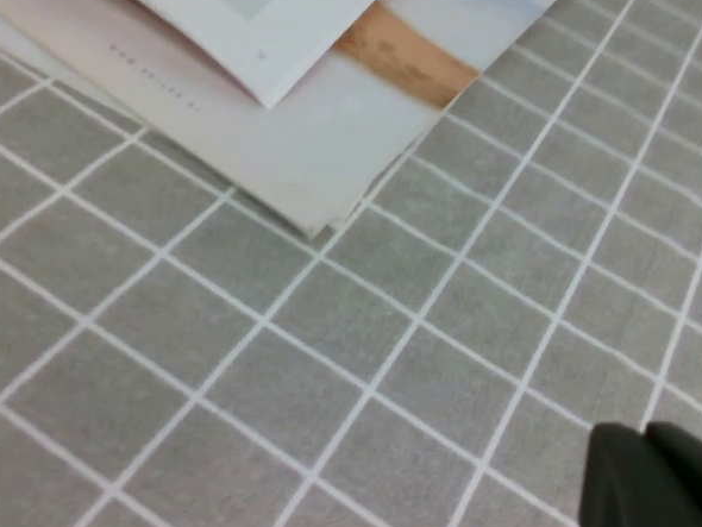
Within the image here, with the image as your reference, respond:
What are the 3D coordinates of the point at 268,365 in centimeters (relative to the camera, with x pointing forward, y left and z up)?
(26.4, 3.0, -3.8)

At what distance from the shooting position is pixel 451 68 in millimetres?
383

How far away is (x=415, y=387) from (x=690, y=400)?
4.71 inches

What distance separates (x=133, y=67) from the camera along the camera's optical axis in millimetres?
330

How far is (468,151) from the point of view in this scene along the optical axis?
35.5 centimetres

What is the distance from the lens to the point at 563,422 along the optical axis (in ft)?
0.916

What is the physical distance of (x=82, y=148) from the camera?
30.1 centimetres

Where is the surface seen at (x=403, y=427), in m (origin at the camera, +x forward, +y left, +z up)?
(0.262, -0.019, -0.060)

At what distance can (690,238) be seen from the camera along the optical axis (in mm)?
356

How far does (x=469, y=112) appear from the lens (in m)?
0.371

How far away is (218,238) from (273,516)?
0.113 m

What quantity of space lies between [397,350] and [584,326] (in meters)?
0.087

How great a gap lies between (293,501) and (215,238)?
11.0 cm

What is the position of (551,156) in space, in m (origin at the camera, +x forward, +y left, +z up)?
(0.367, -0.101, 0.054)

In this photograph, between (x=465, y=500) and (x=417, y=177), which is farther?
(x=417, y=177)

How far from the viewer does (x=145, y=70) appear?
1.085 ft

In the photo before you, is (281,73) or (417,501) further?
(281,73)

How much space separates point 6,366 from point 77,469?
44 millimetres

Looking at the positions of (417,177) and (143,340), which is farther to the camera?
(417,177)

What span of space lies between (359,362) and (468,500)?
0.063m

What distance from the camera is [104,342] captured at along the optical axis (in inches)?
10.02
